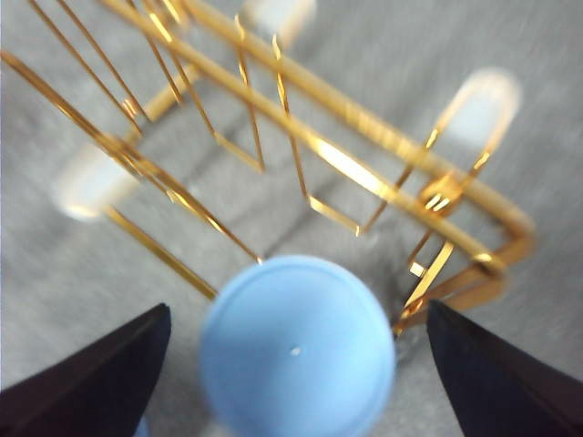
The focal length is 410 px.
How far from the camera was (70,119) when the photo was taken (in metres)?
0.317

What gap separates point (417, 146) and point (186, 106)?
174 mm

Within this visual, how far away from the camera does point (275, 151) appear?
29.6 cm

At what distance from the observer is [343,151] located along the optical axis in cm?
29.2

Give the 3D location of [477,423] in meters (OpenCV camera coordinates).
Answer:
(0.042, 0.048, 0.096)

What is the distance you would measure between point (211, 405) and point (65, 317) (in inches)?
8.25

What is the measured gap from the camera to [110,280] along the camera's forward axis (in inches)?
10.98

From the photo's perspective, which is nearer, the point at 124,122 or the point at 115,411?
the point at 115,411

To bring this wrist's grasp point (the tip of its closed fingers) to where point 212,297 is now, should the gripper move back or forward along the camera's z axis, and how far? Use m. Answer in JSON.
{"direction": "forward", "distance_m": 0.146}

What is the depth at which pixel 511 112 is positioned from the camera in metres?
0.290

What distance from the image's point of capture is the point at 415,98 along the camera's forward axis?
0.300m

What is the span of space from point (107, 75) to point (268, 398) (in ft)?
0.994

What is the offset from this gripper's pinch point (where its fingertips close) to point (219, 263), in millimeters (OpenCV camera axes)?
(-54, 2, 153)

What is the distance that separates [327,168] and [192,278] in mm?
119

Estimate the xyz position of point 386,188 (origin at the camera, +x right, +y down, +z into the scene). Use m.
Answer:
(0.022, -0.007, 0.103)

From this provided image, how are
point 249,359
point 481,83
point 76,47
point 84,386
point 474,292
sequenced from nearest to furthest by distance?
point 84,386 < point 249,359 < point 474,292 < point 481,83 < point 76,47

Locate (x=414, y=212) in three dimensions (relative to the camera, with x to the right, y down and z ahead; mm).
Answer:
(29, -1, 102)

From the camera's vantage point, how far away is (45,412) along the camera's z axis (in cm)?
7.1

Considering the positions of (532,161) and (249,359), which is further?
(532,161)

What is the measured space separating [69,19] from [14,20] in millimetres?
53

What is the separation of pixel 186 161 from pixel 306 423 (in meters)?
0.230

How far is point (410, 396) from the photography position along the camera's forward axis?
0.798 feet

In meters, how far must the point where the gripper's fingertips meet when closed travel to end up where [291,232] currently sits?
0.157

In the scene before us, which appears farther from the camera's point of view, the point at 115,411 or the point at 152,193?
the point at 152,193

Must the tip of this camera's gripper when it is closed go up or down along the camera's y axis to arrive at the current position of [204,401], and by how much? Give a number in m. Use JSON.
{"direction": "down", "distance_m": 0.083}

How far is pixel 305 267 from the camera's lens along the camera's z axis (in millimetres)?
125

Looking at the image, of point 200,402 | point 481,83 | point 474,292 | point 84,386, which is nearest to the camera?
point 84,386
